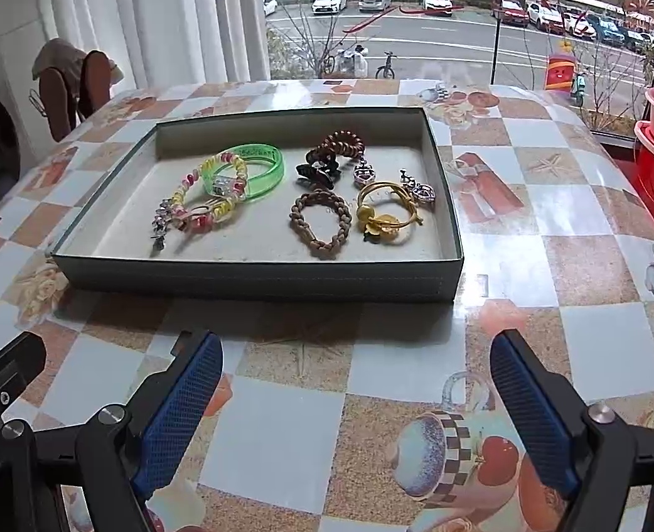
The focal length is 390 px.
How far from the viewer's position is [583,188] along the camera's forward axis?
0.28 meters

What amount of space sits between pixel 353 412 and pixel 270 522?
0.233 feet

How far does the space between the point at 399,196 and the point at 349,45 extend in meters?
1.05

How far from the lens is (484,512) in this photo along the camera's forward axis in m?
0.14

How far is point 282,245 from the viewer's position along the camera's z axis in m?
0.27

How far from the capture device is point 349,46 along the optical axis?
1118 millimetres

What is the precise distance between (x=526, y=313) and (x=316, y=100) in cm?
36.9

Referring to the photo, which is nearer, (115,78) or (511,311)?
(511,311)

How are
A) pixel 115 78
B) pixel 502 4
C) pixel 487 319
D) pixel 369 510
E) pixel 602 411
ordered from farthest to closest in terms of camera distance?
pixel 115 78 > pixel 502 4 > pixel 487 319 > pixel 369 510 > pixel 602 411

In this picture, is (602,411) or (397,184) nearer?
(602,411)

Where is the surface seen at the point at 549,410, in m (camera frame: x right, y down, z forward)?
(0.050, 0.035, 0.074)

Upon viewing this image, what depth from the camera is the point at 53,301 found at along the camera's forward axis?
0.25 m

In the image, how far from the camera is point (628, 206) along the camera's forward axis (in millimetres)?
258

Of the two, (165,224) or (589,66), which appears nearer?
(165,224)

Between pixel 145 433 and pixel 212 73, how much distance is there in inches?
44.88

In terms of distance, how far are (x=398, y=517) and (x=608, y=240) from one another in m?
0.24

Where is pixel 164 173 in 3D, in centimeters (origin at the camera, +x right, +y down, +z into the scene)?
(-16.8, -9.1, 36.2)

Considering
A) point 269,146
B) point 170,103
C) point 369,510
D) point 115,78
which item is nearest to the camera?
point 369,510

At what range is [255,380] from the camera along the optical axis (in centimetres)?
20.5

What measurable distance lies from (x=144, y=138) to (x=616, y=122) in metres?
1.48

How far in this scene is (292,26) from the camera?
3.576 ft

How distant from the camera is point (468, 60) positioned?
1.06 meters

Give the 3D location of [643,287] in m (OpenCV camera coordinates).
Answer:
(0.215, 0.021, 0.199)
